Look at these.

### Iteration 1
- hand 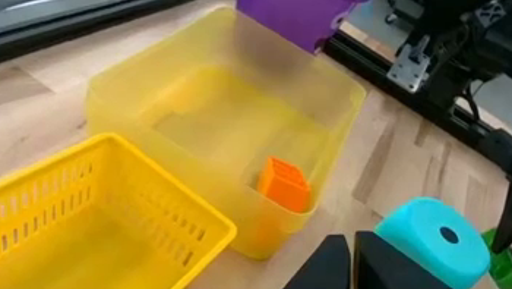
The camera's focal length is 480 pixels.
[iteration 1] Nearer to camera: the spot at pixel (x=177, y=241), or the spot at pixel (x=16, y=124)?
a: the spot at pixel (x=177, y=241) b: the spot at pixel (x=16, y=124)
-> a

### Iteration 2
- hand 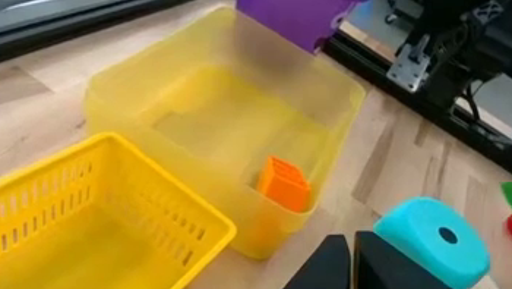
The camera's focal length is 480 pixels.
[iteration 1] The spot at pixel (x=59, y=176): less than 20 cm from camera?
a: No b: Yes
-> a
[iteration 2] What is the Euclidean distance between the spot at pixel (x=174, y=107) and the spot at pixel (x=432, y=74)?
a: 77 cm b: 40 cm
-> b
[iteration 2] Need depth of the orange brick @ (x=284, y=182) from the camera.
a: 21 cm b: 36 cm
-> b
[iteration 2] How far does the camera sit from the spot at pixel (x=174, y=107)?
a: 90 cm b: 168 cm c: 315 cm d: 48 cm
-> d
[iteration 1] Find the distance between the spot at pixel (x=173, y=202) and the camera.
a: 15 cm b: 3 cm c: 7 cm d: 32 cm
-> d
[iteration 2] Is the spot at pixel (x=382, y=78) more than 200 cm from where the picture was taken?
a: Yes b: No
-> b
